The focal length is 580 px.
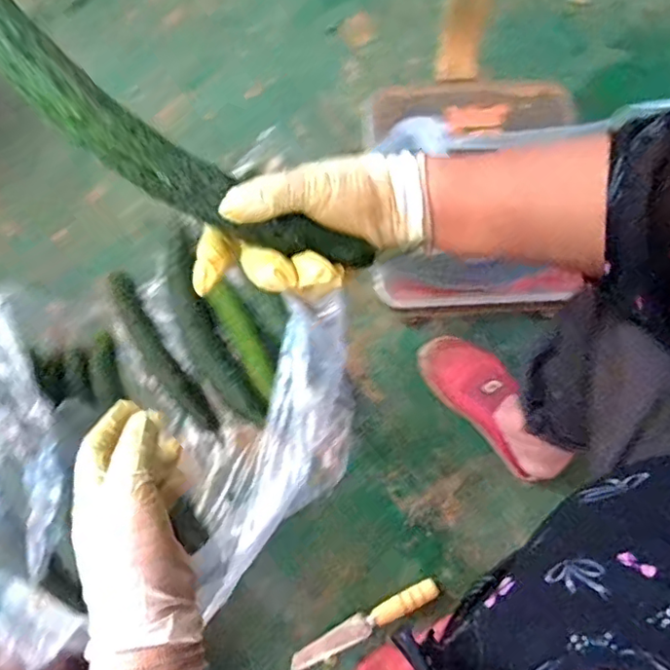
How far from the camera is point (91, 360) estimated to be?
802 millimetres

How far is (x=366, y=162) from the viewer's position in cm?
35.4

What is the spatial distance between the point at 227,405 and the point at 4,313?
0.962 ft

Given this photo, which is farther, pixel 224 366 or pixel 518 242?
pixel 224 366

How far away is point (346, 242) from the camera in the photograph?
35.8cm

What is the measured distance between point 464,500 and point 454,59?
0.655 m

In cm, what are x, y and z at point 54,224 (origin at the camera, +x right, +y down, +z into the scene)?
(-47.7, -18.8, 99.0)

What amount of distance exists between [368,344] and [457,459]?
0.199 meters

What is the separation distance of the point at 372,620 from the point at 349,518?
0.414 feet

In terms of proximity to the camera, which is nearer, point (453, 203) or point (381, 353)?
point (453, 203)

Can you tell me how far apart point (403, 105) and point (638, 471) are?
71.4 centimetres

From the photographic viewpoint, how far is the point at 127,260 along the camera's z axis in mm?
1044

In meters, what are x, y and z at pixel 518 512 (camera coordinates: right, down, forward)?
(0.241, 0.233, 0.758)

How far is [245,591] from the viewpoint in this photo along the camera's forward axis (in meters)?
0.757

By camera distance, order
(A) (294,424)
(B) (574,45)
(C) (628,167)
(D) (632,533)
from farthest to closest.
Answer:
(B) (574,45) → (A) (294,424) → (C) (628,167) → (D) (632,533)

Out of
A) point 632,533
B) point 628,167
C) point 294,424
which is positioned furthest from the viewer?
point 294,424

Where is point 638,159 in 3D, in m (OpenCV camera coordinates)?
(0.157, -0.091, 0.294)

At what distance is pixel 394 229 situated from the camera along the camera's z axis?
1.199 ft

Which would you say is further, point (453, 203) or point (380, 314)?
point (380, 314)

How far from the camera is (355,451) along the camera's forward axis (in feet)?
2.615

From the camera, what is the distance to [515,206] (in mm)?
333

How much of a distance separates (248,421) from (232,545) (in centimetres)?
15.9

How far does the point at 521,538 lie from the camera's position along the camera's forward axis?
2.469ft
